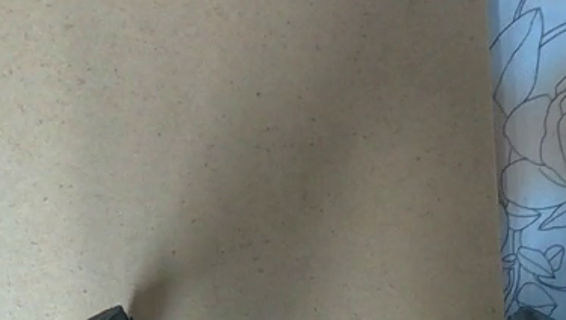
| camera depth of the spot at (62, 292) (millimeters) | 162 |
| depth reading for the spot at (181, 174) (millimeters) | 153 |
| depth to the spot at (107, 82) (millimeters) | 153 |
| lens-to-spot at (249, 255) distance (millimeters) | 152 |
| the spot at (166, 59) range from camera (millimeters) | 150 |
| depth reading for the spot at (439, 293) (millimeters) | 144 |
